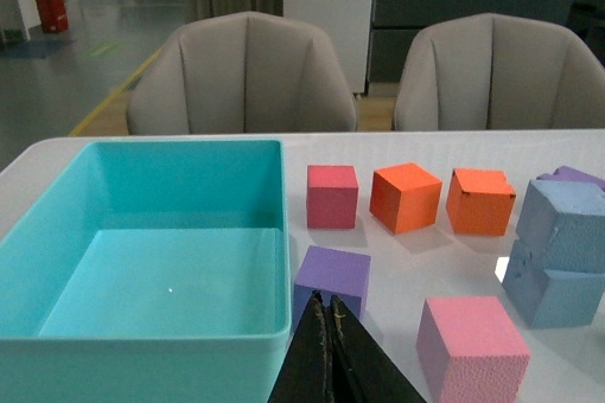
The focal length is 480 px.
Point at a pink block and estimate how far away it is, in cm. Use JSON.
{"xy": [473, 353], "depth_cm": 33.3}
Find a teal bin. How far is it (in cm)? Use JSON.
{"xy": [131, 302], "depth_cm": 47.8}
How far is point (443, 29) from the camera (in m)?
1.03
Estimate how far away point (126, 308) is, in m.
0.47
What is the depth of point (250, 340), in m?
0.30
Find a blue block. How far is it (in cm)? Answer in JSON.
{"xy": [571, 223], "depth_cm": 39.4}
